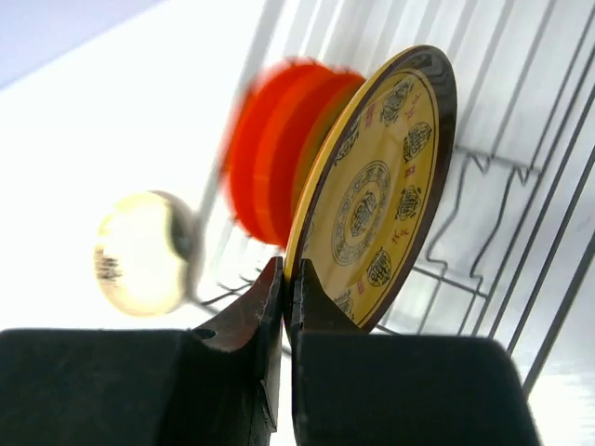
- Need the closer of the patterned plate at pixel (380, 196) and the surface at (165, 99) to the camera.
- The patterned plate at pixel (380, 196) is closest.
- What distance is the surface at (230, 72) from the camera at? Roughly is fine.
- Its depth is about 425 mm.
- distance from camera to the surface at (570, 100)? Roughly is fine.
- That's 304 mm.
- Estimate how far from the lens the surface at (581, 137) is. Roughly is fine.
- Around 301 mm.
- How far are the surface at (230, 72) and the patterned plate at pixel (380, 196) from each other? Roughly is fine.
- Approximately 299 mm.
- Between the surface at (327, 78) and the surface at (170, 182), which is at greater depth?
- The surface at (170, 182).
